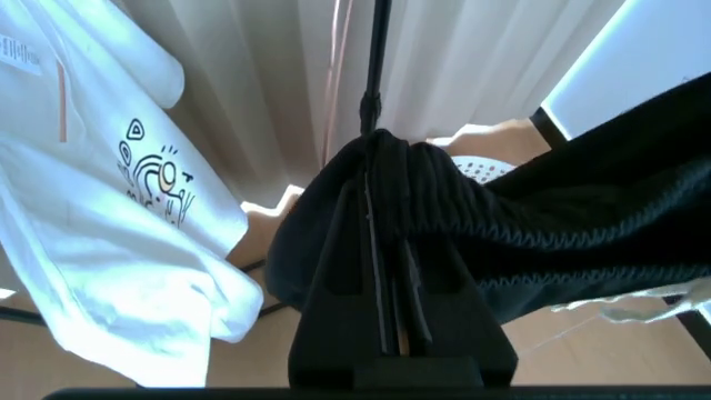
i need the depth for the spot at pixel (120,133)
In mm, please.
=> 479 millimeters
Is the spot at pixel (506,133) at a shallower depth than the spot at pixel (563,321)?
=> no
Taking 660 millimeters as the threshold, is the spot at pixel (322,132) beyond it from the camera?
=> yes
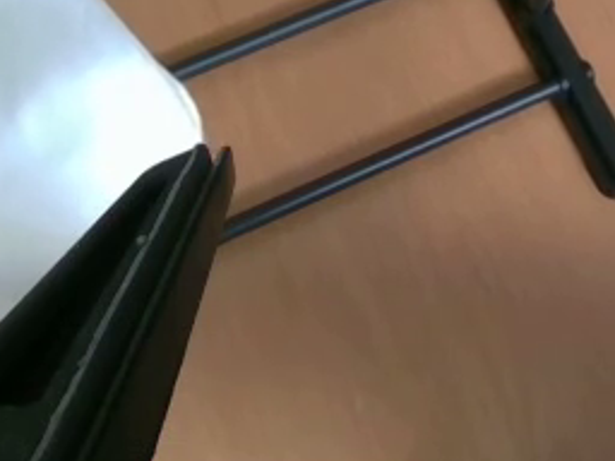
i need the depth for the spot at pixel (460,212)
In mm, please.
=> 734 millimeters
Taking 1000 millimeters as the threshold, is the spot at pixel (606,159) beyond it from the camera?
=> no
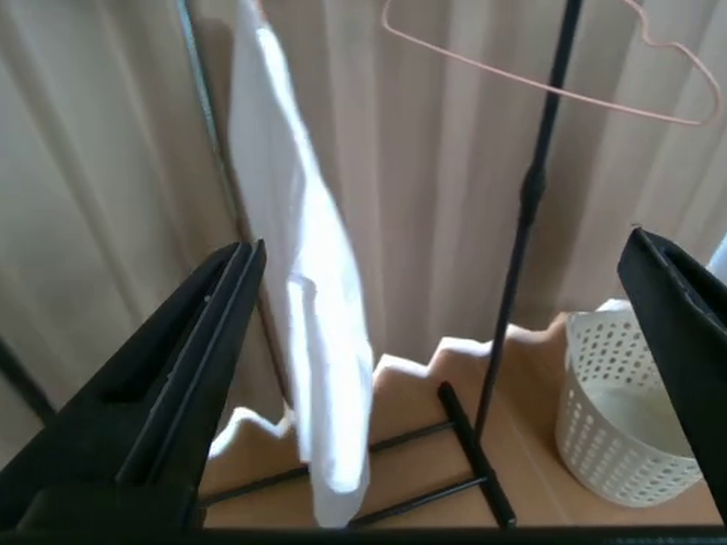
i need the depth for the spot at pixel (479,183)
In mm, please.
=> 1050 millimeters
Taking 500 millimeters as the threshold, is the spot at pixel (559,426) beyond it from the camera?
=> yes
